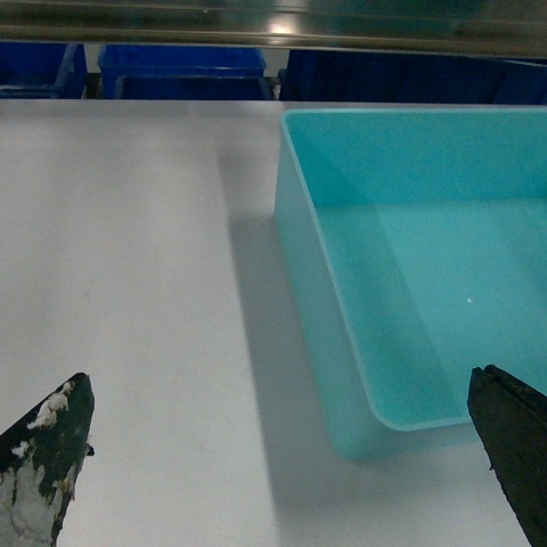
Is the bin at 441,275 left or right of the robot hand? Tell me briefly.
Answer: Right.
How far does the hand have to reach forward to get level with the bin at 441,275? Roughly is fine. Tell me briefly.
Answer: Looks like 10 inches.
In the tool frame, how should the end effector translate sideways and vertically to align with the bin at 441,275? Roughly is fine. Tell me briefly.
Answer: It's 6 inches to the right and 5 inches down.
